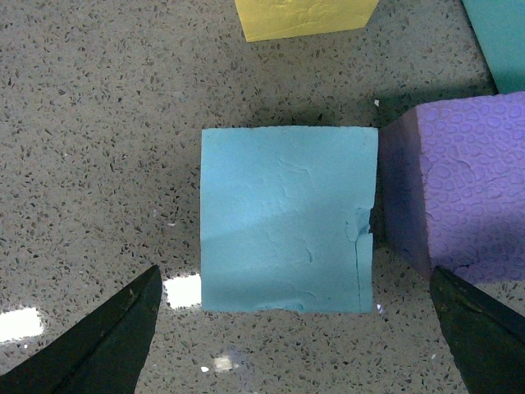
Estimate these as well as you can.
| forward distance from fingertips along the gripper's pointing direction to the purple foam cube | 0.5 inches |
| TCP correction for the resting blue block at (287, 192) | Left: 0.0 inches, then up: 0.9 inches |
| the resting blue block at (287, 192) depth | 3.9 inches |
